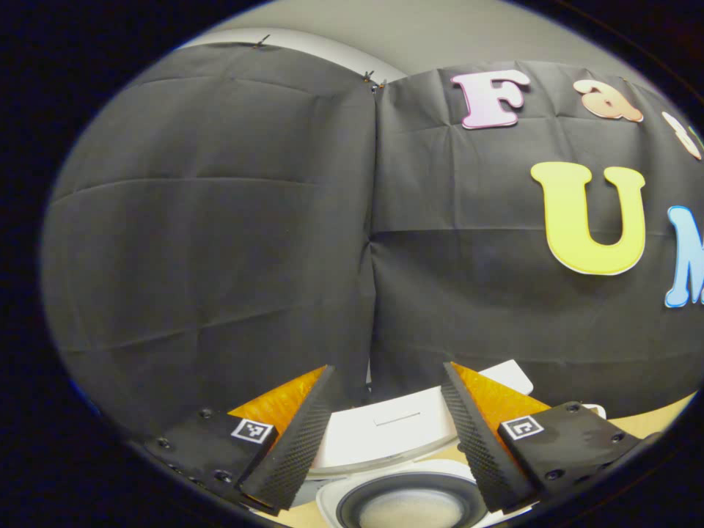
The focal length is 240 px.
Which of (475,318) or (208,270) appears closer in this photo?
(208,270)

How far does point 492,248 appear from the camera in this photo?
1.721ft

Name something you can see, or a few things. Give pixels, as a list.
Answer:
- rice cooker (413, 498)

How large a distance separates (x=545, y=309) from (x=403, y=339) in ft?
1.495

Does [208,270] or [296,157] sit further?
[296,157]

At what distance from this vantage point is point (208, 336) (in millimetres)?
489

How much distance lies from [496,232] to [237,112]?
0.819 meters

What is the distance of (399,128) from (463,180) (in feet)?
1.277

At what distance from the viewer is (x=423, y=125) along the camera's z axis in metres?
0.679

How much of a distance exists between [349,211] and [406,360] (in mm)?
599

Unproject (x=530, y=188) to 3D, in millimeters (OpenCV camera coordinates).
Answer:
(449, -229, 441)

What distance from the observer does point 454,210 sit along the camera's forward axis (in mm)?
604

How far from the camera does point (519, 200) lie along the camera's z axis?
467 millimetres

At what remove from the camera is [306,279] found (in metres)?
0.670

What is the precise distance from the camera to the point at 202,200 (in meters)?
0.468

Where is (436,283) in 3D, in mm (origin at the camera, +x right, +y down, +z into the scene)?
(244, 64, 641)

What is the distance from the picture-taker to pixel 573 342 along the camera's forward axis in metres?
0.353

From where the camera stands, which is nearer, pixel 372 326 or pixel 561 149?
pixel 561 149
